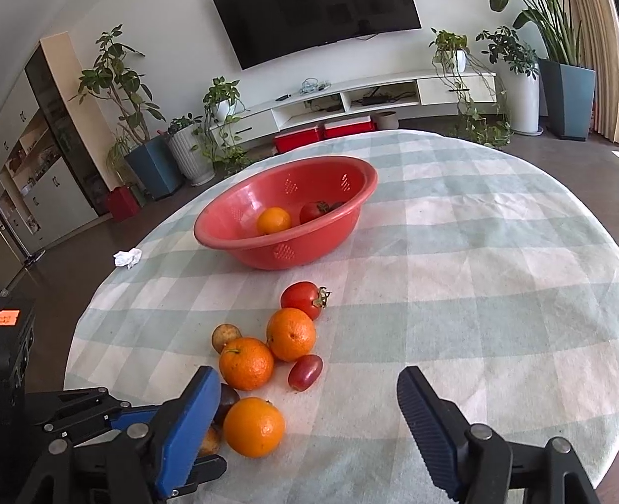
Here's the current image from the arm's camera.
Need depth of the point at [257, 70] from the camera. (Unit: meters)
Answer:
2.011m
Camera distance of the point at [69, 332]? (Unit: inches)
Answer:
54.1in
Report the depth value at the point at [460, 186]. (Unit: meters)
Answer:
0.333m
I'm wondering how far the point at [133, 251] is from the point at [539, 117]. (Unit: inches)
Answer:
98.9in
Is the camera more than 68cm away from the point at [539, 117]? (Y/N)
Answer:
Y
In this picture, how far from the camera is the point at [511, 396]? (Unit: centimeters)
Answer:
13.5cm
